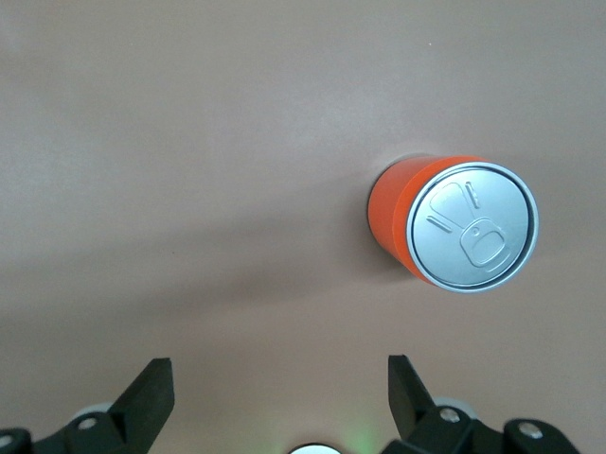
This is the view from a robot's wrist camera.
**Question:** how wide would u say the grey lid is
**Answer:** Approx. 16.5 cm

